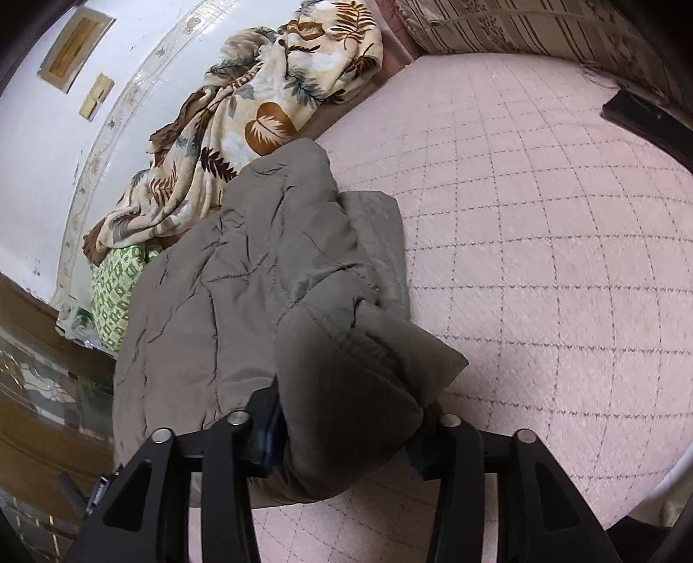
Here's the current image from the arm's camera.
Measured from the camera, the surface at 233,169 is 52.0 cm away.
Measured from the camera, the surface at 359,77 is 40.3 cm away.
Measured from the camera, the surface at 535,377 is 10.7 cm away.
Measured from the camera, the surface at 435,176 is 22.0 cm away.
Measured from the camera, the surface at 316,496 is 8.1 cm away.
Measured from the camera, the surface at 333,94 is 43.1 cm away.
